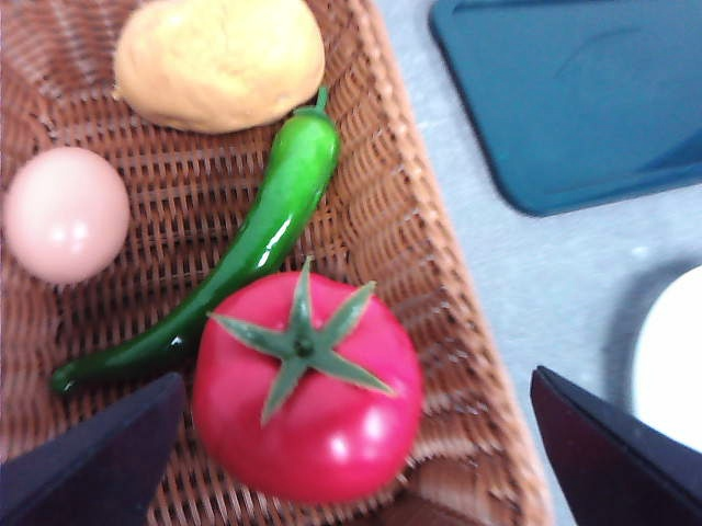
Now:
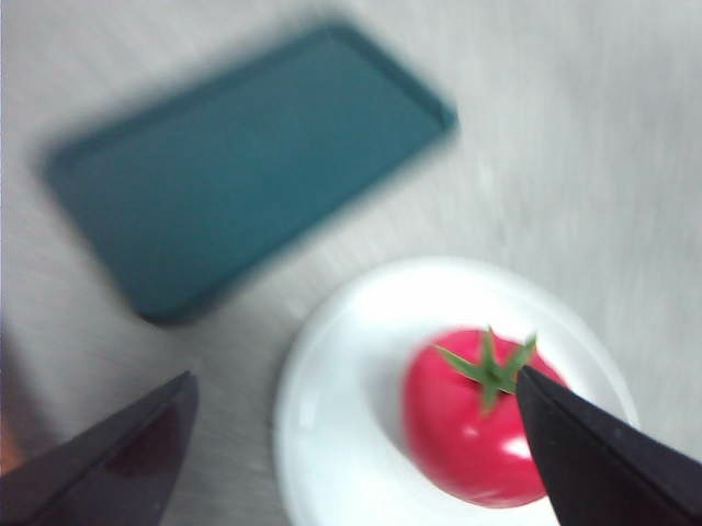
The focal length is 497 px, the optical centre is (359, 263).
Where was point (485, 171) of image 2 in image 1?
out of view
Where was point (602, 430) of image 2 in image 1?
on the gripper
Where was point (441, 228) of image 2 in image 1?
out of view
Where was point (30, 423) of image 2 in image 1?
hidden
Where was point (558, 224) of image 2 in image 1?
out of view
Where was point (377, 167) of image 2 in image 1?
out of view
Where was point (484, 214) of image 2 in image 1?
out of view
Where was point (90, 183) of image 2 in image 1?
[472, 43]
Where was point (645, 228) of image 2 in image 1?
out of view
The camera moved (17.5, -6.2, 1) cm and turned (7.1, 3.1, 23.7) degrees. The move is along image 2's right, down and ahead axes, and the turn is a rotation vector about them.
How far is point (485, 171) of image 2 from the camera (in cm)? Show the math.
In image 1: out of view, so can't triangulate
Depth by eye ≈ 36.1 cm
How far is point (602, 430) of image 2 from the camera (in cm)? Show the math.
In image 1: it moves with the camera, so can't triangulate
Depth by eye ≈ 9.0 cm
